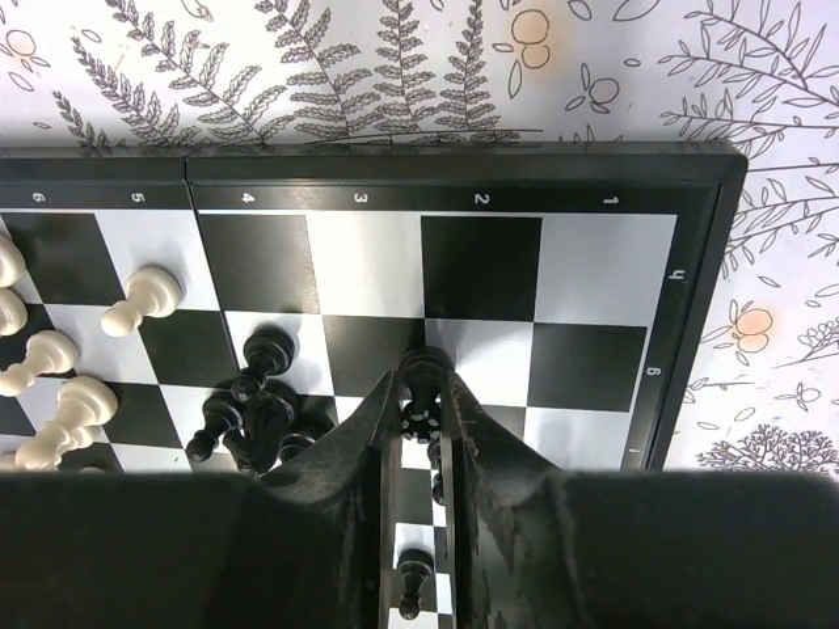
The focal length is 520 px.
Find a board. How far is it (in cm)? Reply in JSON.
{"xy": [555, 265], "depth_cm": 13.7}
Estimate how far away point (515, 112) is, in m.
0.134
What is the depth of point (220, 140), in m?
0.149
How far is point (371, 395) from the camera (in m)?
0.126
